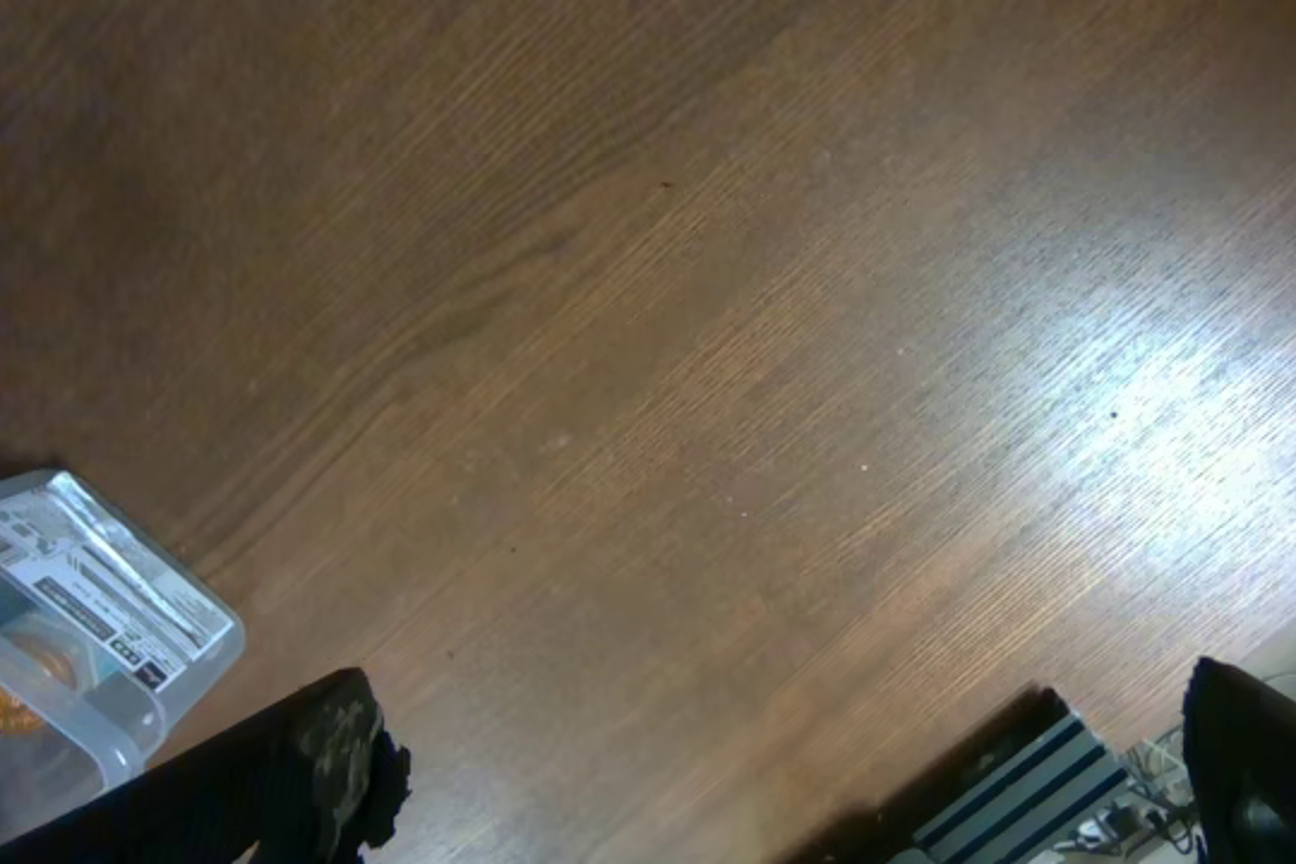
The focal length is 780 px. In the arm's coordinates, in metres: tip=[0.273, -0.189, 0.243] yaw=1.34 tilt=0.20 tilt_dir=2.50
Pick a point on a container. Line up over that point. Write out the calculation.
Container: at (118, 637)
Going straight down, the gripper lands at: (710, 368)
Gap right in the image ≈ -0.224 m
Gap up in the image ≈ -0.091 m
Image right, in the arm's axes = (cos(yaw), sin(yaw)) = (cos(1.34), sin(1.34)) = (0.229, 0.973)
Image up, in the arm's axes = (-sin(yaw), cos(yaw)) = (-0.973, 0.229)
Move = gap right × image right + gap up × image up = -0.224 × (0.229, 0.973) + (-0.091) × (-0.973, 0.229) = (0.037, -0.239) m
Goal = tip + move = (0.273, -0.189) + (0.037, -0.239) = (0.310, -0.428) m
Distance to move = √(0.037² + (-0.239)²) = 0.242 m
Lined up before the move (within 0.02 m)? 0.242 ≥ 0.02, so no
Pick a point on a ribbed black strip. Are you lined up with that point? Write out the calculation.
Ribbed black strip: at (970, 807)
Going straight down, the gripper lands at: (710, 368)
Gap right in the image ≈ 0.130 m
Gap up in the image ≈ -0.224 m
Image right, in the arm's axes = (cos(yaw), sin(yaw)) = (cos(1.34), sin(1.34)) = (0.229, 0.973)
Image up, in the arm's axes = (-sin(yaw), cos(yaw)) = (-0.973, 0.229)
Move = gap right × image right + gap up × image up = 0.130 × (0.229, 0.973) + (-0.224) × (-0.973, 0.229) = (0.248, 0.075) m
Goal = tip + move = (0.273, -0.189) + (0.248, 0.075) = (0.521, -0.114) m
Distance to move = √(0.248² + 0.075²) = 0.259 m
Lined up (within 0.02 m)? 0.259 ≥ 0.02, so no
